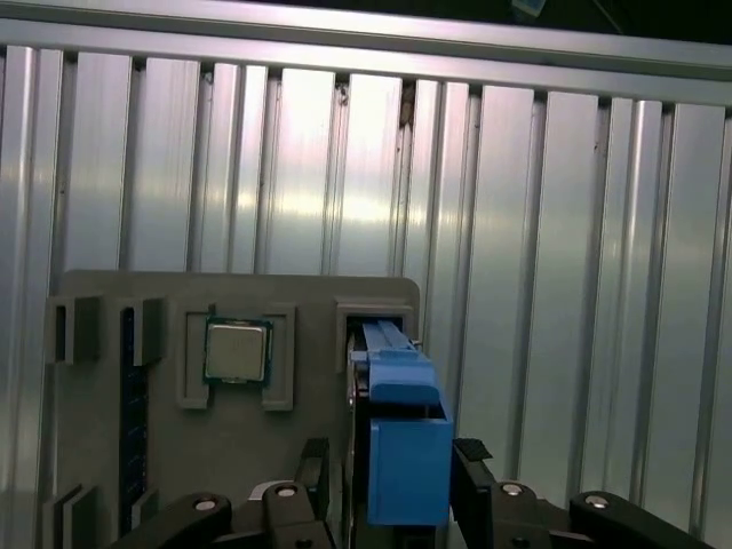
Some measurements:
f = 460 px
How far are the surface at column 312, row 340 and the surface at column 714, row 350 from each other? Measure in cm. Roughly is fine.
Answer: 25 cm
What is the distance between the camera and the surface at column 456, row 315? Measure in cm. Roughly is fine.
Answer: 27 cm
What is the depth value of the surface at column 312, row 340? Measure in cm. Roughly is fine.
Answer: 26 cm
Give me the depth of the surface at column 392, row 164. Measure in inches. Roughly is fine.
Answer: 11 in
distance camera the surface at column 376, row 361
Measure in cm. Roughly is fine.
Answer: 13 cm
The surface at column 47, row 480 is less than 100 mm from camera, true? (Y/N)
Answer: N
